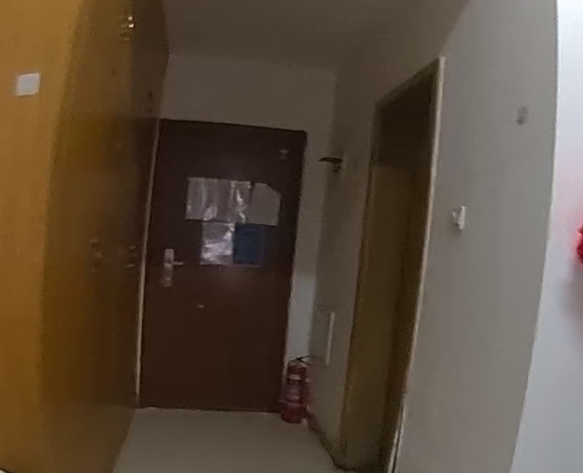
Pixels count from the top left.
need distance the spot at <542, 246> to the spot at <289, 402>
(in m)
2.652 m or so.
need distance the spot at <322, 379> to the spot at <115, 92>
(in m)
2.225 m or so.
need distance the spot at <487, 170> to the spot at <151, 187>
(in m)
2.615 m or so.
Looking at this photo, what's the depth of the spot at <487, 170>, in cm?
I'd say 178.0 cm.
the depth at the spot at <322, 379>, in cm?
344.1 cm from the camera.
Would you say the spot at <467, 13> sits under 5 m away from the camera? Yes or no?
yes
